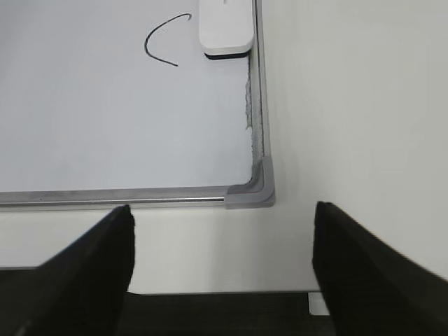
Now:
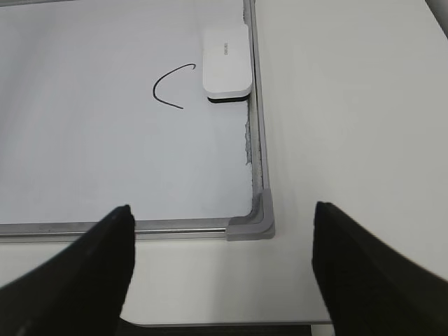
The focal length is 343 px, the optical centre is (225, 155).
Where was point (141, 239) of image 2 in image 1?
[138, 208]
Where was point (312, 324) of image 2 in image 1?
[310, 292]
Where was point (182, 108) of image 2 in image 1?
[177, 65]
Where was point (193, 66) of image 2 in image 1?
[188, 16]
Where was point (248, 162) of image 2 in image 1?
[248, 126]
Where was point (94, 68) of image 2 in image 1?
[80, 20]
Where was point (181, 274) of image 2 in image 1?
[179, 243]
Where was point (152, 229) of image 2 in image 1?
[148, 198]
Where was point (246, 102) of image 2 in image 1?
[246, 59]
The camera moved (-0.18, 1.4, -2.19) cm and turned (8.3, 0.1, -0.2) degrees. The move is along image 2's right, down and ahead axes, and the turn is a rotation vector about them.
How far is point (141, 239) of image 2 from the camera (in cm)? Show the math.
Same point in image 1: (138, 208)
Lens distortion: small
Without the rotation = (138, 208) rotated by (-8.3, -0.1, 0.2) degrees = (134, 260)
Disparity in y = 260 - 239 = 21 px
Pixels from centre = 260 - 155 = 105 px
Depth = (focal length · move down - pixels from centre · move ahead) / disparity = (343 · 1.4 - 105 · (-2.19)) / 21 = (480.2 - (-229.95)) / 21 = 710.15 / 21 = 33.8 cm
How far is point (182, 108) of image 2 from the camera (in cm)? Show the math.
Same point in image 1: (177, 65)
Lens distortion: small
Without the rotation = (177, 65) rotated by (-8.3, -0.1, 0.2) degrees = (178, 116)
Disparity in y = 116 - 108 = 8 px, too small to triangulate
Estimated depth ≈ 43.4 cm
